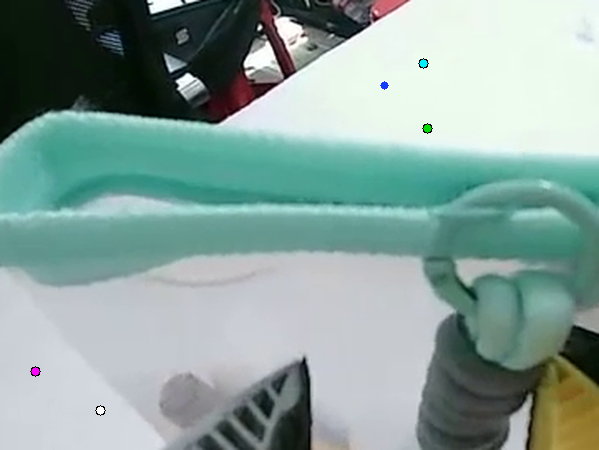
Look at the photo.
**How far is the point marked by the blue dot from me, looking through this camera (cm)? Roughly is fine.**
About 48 cm

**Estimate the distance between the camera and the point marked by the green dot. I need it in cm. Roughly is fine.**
About 44 cm

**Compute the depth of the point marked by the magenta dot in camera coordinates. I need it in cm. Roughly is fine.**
About 39 cm

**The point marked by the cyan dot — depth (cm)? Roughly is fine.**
About 49 cm

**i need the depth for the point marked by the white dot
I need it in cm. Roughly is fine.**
About 36 cm

